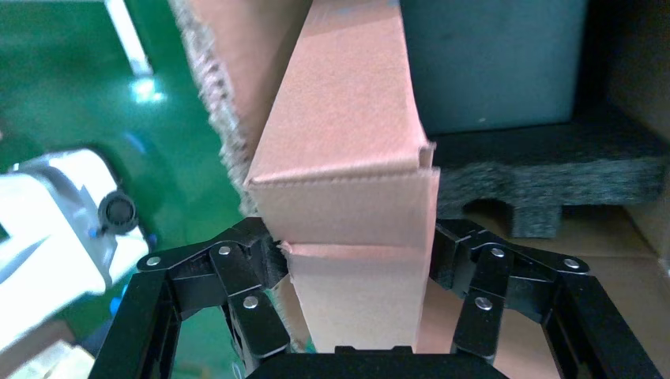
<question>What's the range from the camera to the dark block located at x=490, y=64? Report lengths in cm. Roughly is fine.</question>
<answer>34 centimetres.</answer>
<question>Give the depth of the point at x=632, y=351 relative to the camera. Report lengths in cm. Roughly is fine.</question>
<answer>8 centimetres.</answer>
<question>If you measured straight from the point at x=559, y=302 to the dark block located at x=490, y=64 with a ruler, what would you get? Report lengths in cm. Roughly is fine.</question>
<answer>30 centimetres.</answer>
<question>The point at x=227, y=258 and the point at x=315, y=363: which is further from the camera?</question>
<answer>The point at x=227, y=258.</answer>
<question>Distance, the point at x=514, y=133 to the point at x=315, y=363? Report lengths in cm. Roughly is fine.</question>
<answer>35 centimetres.</answer>
